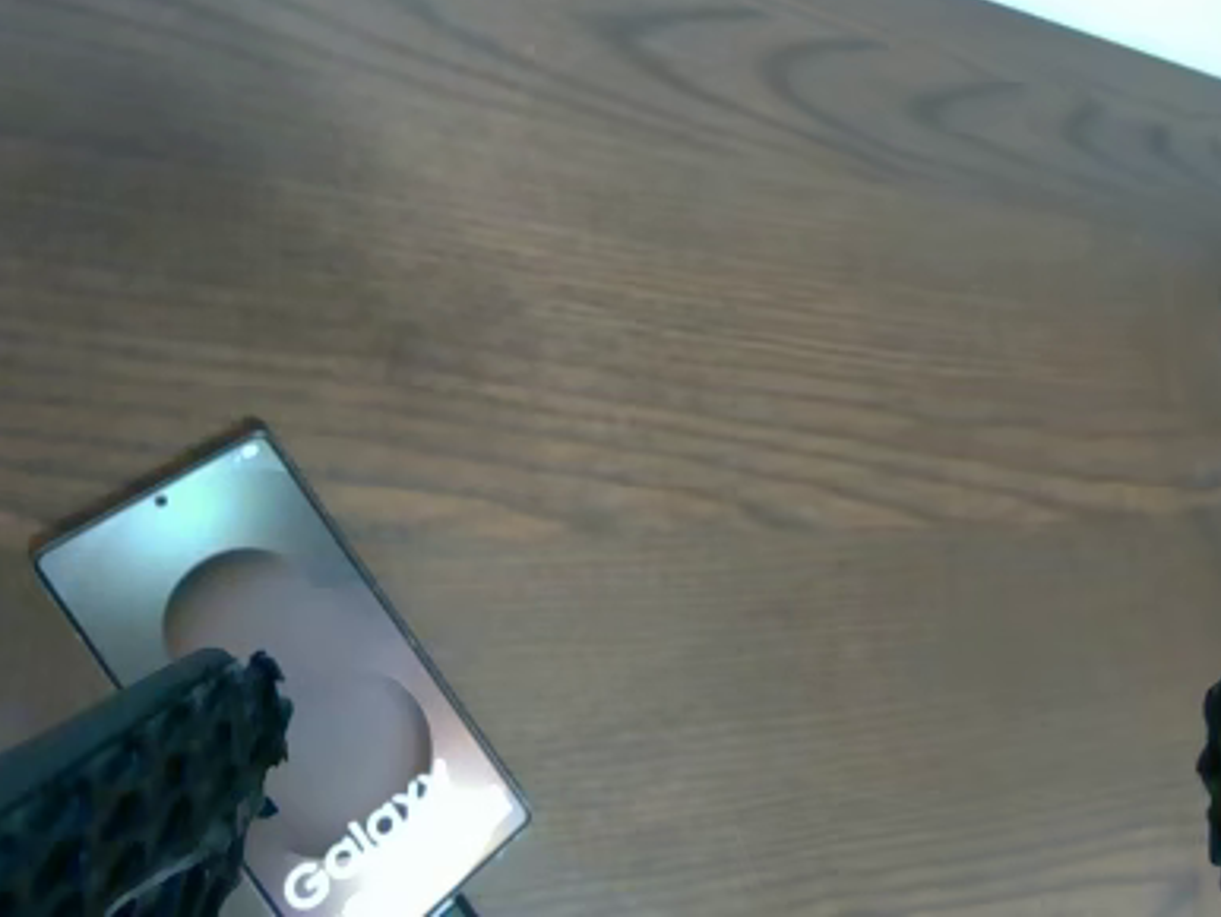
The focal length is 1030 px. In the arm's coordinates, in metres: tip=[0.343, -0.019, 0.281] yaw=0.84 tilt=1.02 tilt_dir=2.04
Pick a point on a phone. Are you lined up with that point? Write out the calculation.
Phone: pixel (207, 564)
Spot straight below the gripper: (275, 811)
Error right in the image ≈ -0.035 m
Error up in the image ≈ 0.071 m
Image right, in the arm's axes = (cos(yaw), sin(yaw)) = (cos(0.84), sin(0.84)) = (0.667, 0.745)
Image up, in the arm's axes = (-sin(yaw), cos(yaw)) = (-0.745, 0.667)
Move = error right × image right + error up × image up = -0.035 × (0.667, 0.745) + 0.071 × (-0.745, 0.667) = (-0.076, 0.021) m
New position = tip + move = (0.343, -0.019) + (-0.076, 0.021) = (0.267, 0.002) m
Length of the move = √((-0.076)² + 0.021²) = 0.079 m
Lined up (within 0.02 m)? 0.079 ≥ 0.02, so no
